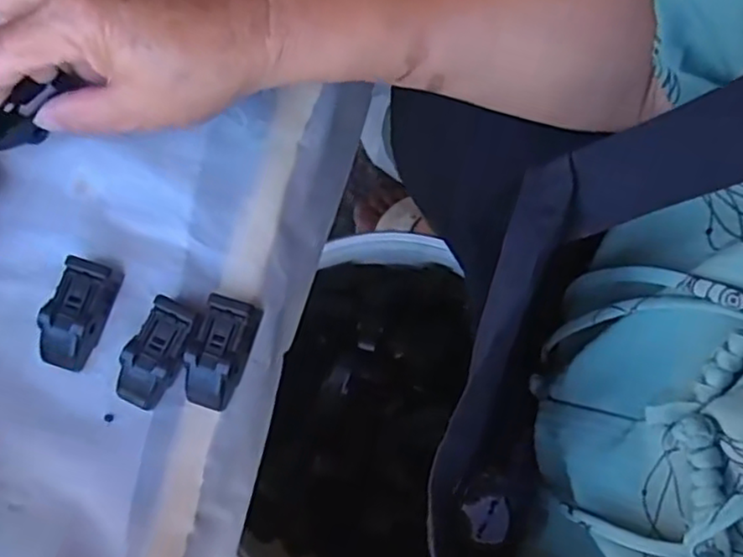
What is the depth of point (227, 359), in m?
0.296
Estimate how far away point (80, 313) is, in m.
0.300
